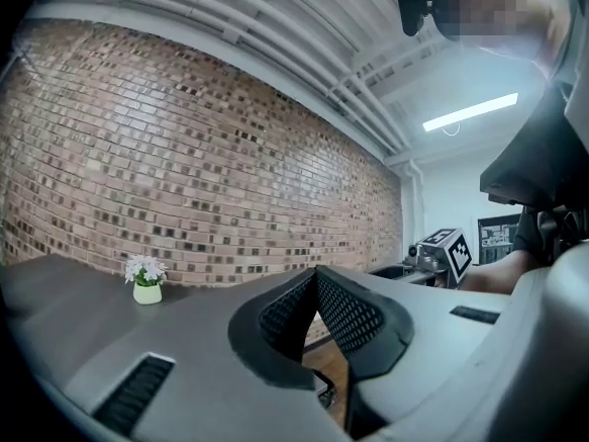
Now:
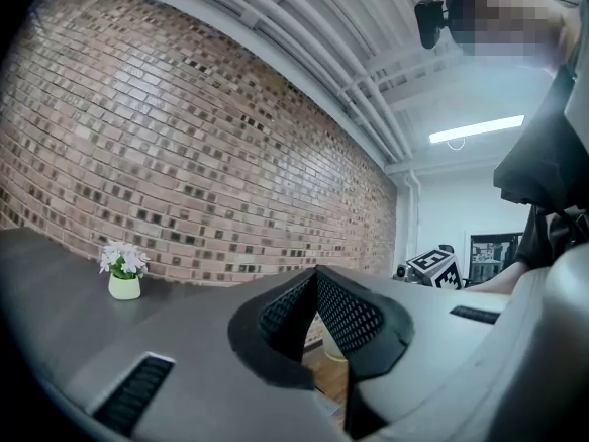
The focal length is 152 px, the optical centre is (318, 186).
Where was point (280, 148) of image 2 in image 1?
[275, 155]
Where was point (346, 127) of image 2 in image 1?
[339, 126]
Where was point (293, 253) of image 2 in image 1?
[297, 252]
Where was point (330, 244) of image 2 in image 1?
[334, 240]
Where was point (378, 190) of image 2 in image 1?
[379, 183]
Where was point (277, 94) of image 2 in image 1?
[266, 105]
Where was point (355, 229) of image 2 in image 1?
[358, 223]
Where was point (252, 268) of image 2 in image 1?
[259, 268]
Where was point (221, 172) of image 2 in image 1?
[223, 185]
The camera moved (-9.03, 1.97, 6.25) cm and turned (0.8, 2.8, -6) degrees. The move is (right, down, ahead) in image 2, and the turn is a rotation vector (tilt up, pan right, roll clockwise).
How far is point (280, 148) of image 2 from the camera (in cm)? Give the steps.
Match in image 1: (275, 155)
Lens distortion: small
Without the rotation = (275, 155) rotated by (-0.8, -2.8, 6) degrees = (270, 152)
Parallax in x = 270 - 280 = -10 px
Pixels from centre = 270 - 318 = -48 px
Depth = (focal length * move right - pixels from centre * move ahead) / parallax = (152 * (-9.03) - (-48) * 6.25) / (-10) = (-1372.56 - (-300)) / (-10) = -1072.56 / (-10) = 107.3 cm
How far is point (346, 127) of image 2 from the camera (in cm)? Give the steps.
Match in image 1: (339, 126)
Lens distortion: small
Without the rotation = (339, 126) rotated by (-0.8, -2.8, 6) degrees = (337, 131)
Parallax in x = 337 - 346 = -9 px, too small to triangulate
Depth: about 177.3 cm
